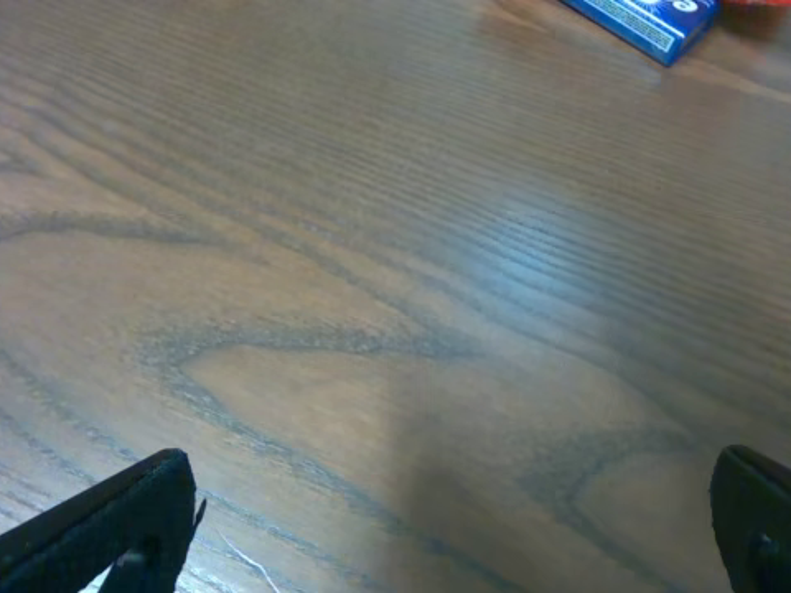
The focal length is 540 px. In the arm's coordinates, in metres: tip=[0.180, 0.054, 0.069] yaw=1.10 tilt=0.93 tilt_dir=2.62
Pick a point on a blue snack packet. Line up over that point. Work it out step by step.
Blue snack packet: at (659, 25)
Going straight down, the gripper lands at: (429, 530)
Error right in the image ≈ 0.106 m
Error up in the image ≈ 0.222 m
Image right, in the arm's axes = (cos(yaw), sin(yaw)) = (cos(1.10), sin(1.10)) = (0.454, 0.891)
Image up, in the arm's axes = (-sin(yaw), cos(yaw)) = (-0.891, 0.454)
Move = error right × image right + error up × image up = 0.106 × (0.454, 0.891) + 0.222 × (-0.891, 0.454) = (-0.150, 0.195) m
Goal = tip + move = (0.180, 0.054) + (-0.150, 0.195) = (0.030, 0.249) m
Distance to move = √((-0.150)² + 0.195²) = 0.246 m
Lined up to begin with (within 0.02 m)? 0.246 ≥ 0.02, so no
